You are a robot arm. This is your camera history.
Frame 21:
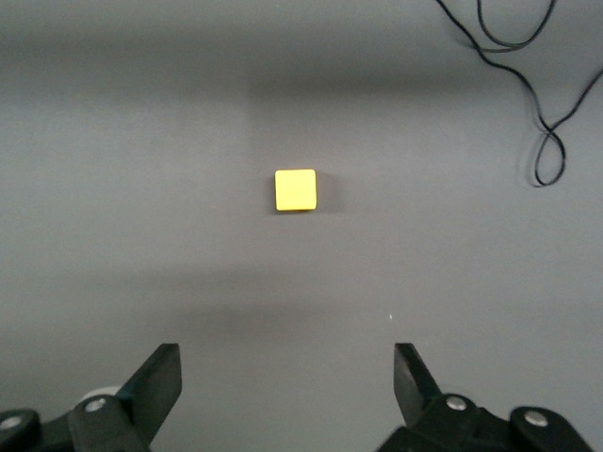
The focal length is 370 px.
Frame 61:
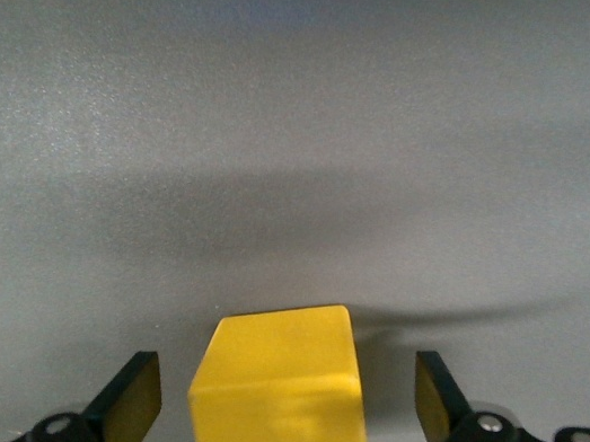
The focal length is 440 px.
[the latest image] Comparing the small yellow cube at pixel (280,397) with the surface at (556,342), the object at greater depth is the surface at (556,342).
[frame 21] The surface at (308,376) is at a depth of 540 mm.
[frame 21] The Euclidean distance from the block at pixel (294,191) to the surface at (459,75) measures 267 mm.
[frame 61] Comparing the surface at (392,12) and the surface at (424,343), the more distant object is the surface at (424,343).
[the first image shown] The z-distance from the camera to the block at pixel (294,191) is 457 mm.
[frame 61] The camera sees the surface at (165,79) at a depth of 148 mm.
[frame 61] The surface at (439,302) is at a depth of 161 mm.
